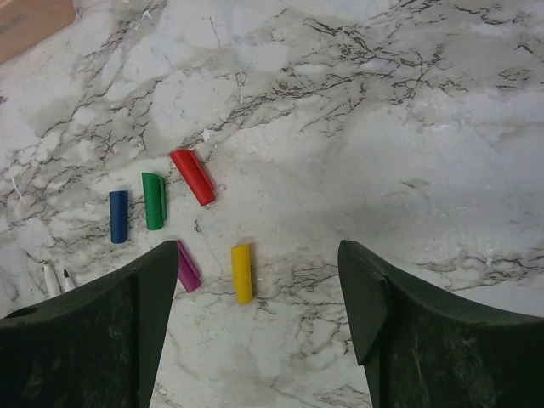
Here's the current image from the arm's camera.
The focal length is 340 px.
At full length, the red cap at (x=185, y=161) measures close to 4 cm.
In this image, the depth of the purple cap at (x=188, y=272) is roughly 24 cm.
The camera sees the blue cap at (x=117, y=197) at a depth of 25 cm.
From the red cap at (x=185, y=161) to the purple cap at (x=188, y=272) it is 8 cm.
